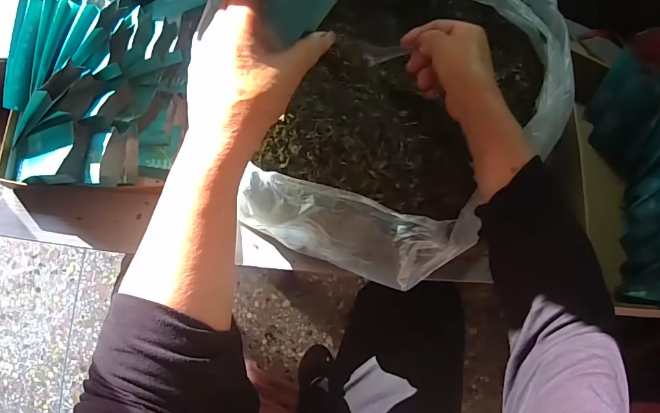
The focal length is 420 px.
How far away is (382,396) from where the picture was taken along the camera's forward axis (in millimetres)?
439

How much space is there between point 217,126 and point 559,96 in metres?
0.340

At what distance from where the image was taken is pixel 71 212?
0.379 metres

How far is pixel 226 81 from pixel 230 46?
0.024 meters

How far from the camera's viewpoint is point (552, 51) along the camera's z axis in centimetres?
37.9

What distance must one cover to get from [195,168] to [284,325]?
2.383 ft

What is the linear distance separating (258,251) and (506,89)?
324 mm

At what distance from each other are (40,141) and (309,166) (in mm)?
274

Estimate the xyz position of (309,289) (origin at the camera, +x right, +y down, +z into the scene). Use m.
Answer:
(-0.046, 0.191, 0.955)

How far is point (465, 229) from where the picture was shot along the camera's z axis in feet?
1.205

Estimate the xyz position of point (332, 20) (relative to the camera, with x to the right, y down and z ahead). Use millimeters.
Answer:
(8, -206, 439)

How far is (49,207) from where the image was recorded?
374 mm

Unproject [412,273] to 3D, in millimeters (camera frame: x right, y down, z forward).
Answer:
(75, 59, 371)

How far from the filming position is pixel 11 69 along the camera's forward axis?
343 millimetres

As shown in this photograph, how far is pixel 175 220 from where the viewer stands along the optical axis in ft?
0.845

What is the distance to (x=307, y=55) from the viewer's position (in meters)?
0.292

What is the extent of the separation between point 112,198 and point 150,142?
2.71 inches

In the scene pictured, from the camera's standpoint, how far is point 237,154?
265 millimetres
